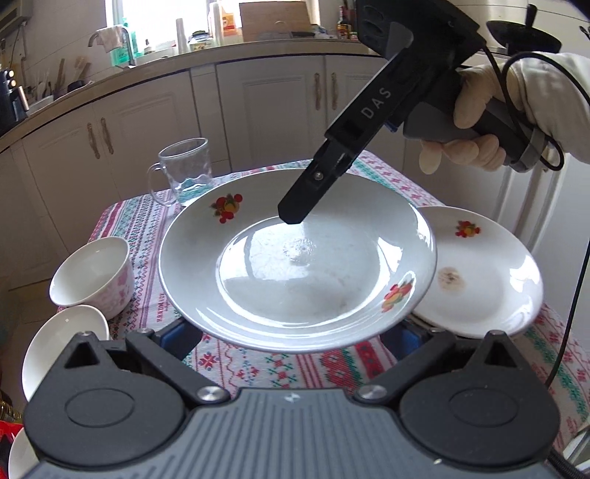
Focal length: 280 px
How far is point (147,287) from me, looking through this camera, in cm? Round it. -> It's roughly 29cm from the lens.
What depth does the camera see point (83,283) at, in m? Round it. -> 0.26m, roughly.
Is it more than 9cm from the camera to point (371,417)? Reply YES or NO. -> NO
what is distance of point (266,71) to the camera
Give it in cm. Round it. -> I'd say 80cm.
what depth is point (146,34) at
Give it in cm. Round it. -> The depth is 93cm.
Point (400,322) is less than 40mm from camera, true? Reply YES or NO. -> NO
